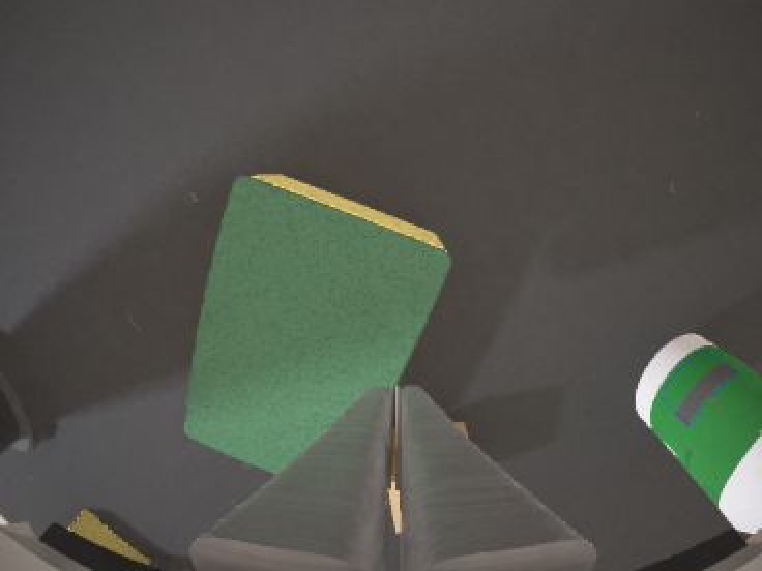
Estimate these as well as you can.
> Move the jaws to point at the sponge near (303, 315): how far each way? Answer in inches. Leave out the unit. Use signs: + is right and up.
[-1.1, 0.9]
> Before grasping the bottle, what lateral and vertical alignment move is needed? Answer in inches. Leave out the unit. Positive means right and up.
[5.1, -1.0]
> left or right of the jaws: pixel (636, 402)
right
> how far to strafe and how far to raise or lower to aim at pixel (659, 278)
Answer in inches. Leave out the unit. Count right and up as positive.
[4.8, 0.9]
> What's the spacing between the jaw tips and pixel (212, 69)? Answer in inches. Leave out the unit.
5.5
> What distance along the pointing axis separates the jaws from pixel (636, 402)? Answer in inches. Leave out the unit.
2.1
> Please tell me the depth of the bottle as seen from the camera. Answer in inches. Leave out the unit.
3.3
